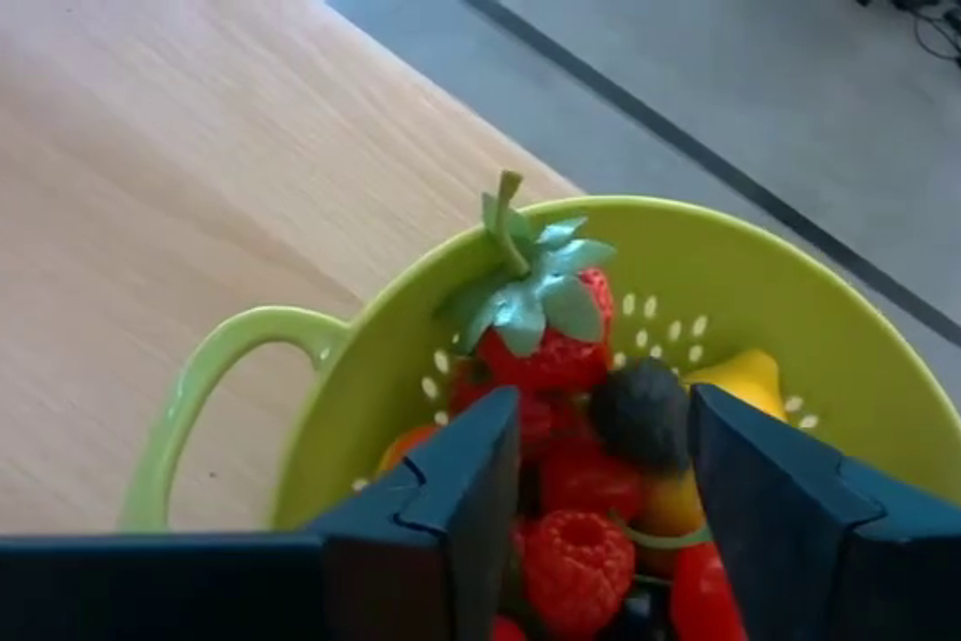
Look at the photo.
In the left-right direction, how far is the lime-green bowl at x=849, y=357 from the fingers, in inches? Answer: 2.5 in right
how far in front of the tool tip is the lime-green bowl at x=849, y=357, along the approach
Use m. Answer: 0.042 m
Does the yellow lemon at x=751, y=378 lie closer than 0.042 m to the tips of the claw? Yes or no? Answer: no
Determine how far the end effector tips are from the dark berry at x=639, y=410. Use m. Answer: 0.033 m
